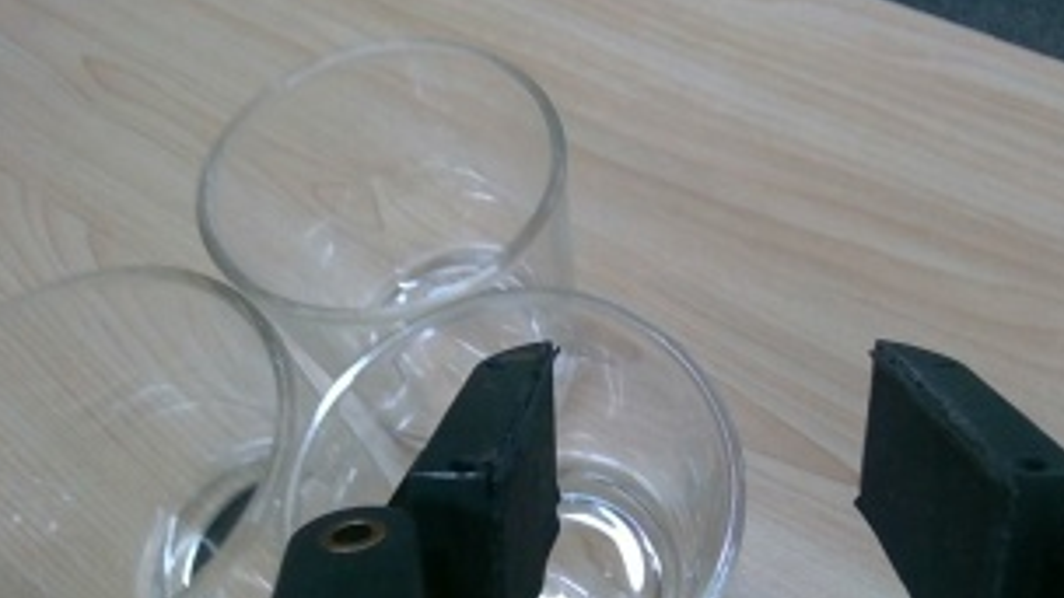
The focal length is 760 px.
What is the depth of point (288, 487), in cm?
11.9
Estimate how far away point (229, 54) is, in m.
0.292
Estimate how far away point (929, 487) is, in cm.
8.5
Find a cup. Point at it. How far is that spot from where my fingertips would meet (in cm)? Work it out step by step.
Where the fingertips would meet: at (708, 397), depth: about 11.2 cm
Cup: at (386, 204), depth: about 19.3 cm
Ahead = object depth - fingertip depth = 19.3 - 11.2 = 8.1 cm
Right of the fingertips: about -7.5 cm
Down from the fingertips: about -4.4 cm
Straight-line distance = sqrt(ahead^2 + right^2 + down^2) = sqrt(8.1^2 + (-7.5)^2 + (-4.4)^2) = 11.9 cm
